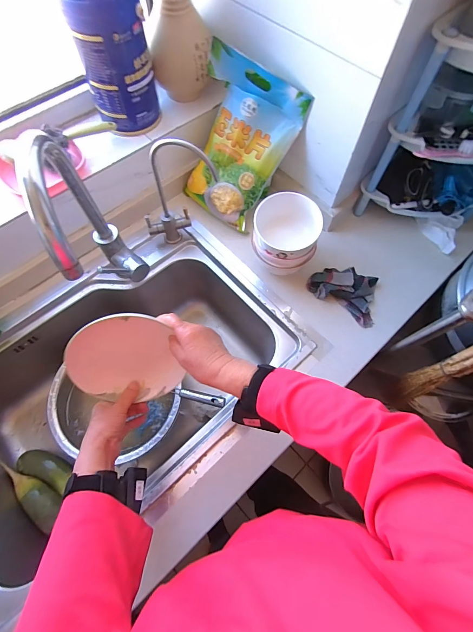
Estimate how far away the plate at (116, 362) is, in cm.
45.9
